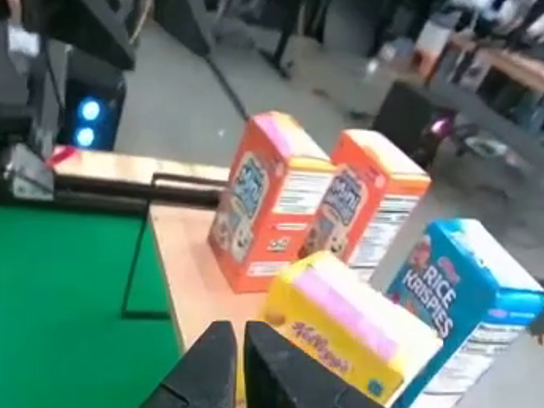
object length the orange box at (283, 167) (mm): 136
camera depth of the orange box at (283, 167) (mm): 351
